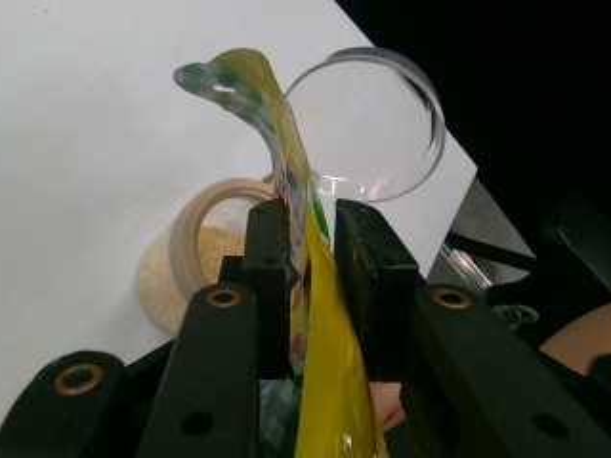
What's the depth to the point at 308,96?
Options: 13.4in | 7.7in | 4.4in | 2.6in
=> 7.7in
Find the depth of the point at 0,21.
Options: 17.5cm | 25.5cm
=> 25.5cm
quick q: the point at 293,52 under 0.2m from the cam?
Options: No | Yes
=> No
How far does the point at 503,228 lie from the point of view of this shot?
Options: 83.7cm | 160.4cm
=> 160.4cm
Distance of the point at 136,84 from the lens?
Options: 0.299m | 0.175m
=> 0.299m
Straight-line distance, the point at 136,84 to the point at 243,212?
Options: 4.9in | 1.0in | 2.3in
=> 4.9in
